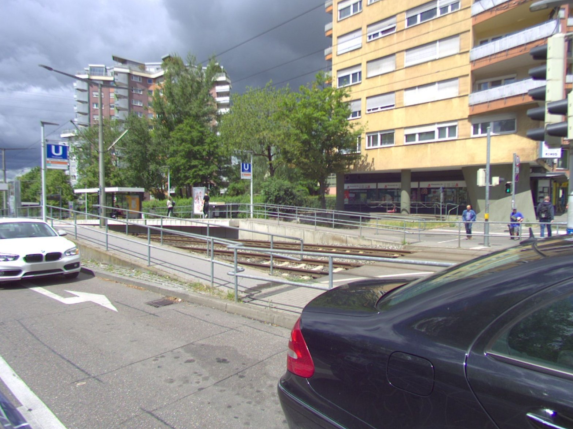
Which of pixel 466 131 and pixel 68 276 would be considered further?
pixel 466 131

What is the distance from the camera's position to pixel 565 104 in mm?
4402

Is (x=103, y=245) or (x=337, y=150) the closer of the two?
(x=103, y=245)

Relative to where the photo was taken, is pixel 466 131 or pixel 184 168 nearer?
pixel 466 131

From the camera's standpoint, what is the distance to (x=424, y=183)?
2996 cm

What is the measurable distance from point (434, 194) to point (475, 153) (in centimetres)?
654

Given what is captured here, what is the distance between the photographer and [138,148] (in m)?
53.7

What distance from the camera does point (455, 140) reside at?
24.5 metres

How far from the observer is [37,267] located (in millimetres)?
7506

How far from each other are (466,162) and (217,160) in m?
37.3

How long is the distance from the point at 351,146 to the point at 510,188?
1060cm

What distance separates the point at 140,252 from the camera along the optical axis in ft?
33.5

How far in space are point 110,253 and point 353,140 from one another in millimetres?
22014

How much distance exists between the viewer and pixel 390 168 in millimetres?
27976

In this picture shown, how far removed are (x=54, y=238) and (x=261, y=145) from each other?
3381 cm

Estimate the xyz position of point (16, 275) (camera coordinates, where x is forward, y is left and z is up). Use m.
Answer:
(7.26, 5.41, -1.19)

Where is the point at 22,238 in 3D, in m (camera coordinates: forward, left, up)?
(8.19, 5.96, -0.52)

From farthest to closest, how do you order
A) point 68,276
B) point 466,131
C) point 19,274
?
point 466,131
point 68,276
point 19,274

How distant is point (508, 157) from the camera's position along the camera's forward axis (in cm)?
2247

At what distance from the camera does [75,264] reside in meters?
8.27

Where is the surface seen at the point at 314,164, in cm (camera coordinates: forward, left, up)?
(2698, -208, 362)

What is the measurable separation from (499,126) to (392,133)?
804 cm

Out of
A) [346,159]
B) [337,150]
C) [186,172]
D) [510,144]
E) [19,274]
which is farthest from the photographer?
[186,172]
